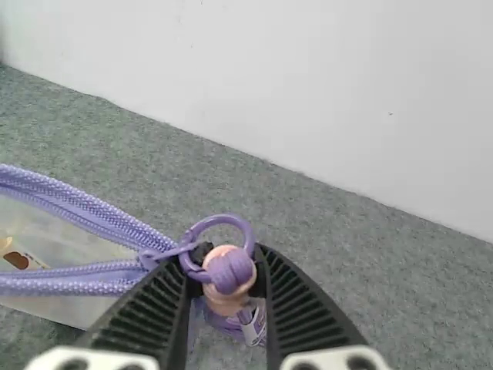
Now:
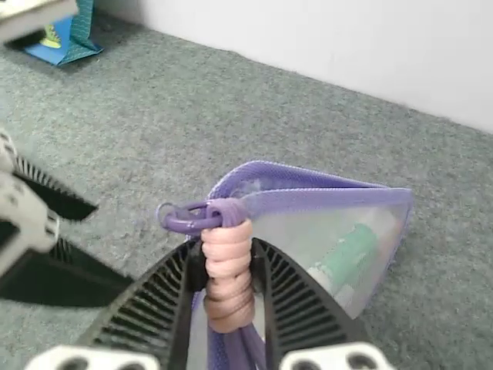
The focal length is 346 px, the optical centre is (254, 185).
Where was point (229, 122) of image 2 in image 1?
[91, 167]
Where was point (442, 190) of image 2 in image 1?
[298, 236]
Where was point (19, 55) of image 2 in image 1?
out of view
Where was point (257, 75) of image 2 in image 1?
[127, 122]
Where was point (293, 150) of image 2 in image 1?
[160, 198]
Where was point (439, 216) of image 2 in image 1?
[295, 260]
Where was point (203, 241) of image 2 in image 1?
moved
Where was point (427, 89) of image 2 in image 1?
[285, 147]
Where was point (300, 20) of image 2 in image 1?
[171, 75]
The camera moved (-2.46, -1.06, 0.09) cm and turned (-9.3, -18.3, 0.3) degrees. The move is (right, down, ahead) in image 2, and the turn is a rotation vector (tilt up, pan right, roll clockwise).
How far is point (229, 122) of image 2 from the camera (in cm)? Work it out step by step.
Match in image 1: (91, 167)
Lens distortion: small
Corrected for the turn = (91, 167) rotated by (9.3, 18.3, -0.3) degrees = (210, 114)
Parallax in x = 210 − 229 = -19 px
Pixels from centre = 210 − 254 = -44 px
Depth = (focal length × move right − pixels from centre × move ahead) / parallax = (346 × (-2.46) − (-44) × 0.09) / (-19) = (-851.16 − (-3.96)) / (-19) = -847.2 / (-19) = 44.6 cm
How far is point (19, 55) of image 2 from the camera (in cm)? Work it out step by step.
Match in image 1: out of view, so can't triangulate
Depth by eye ≈ 55.1 cm
